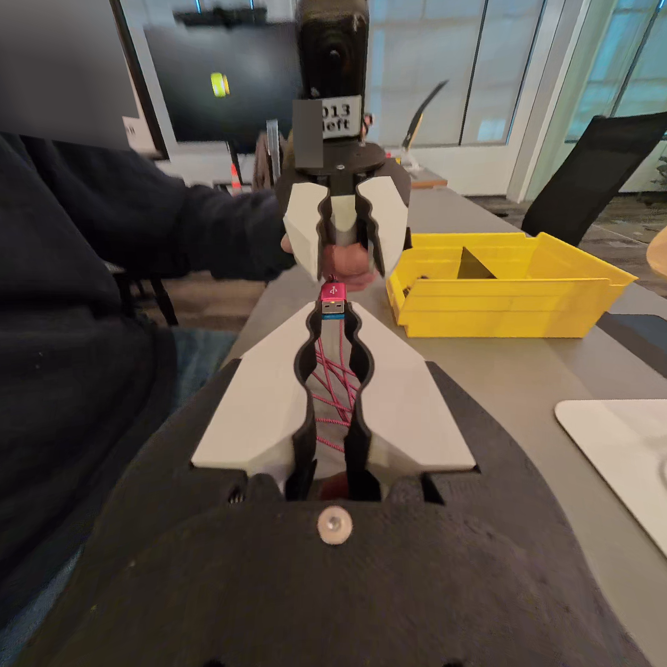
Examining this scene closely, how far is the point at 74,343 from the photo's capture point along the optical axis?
0.26 m

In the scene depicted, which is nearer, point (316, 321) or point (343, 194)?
point (316, 321)

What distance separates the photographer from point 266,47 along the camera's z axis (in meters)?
2.85

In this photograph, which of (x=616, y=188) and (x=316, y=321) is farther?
(x=616, y=188)

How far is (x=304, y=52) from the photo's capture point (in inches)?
6.88

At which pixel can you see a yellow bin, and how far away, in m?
(505, 299), 0.382 m

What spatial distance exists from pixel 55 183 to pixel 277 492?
1.335 feet

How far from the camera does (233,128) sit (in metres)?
3.24

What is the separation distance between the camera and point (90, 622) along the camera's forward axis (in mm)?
39

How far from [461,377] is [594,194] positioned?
1074mm

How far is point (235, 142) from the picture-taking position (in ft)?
10.91

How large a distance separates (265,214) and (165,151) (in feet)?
1.90

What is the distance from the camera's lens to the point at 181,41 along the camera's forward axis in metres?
2.86

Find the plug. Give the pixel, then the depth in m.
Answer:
(332, 291), 0.155 m

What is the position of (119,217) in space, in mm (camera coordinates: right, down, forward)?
(-256, -139, 335)

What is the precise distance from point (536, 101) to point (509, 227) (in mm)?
4771

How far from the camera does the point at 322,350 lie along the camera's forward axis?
404mm

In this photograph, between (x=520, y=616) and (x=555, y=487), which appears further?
(x=555, y=487)

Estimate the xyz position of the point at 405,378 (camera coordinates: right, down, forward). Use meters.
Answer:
(0.023, 0.014, 0.087)
